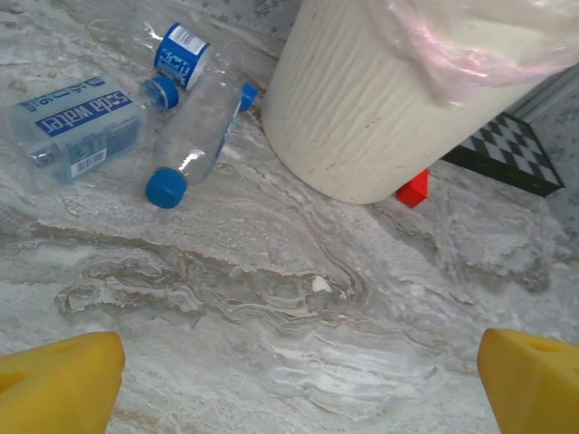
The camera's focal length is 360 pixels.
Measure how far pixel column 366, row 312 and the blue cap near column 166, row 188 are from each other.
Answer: 0.231 m.
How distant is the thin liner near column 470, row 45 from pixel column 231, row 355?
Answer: 0.297 m.
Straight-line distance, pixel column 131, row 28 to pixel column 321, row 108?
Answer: 0.271 m.
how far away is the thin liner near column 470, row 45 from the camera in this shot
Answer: 0.253 m.
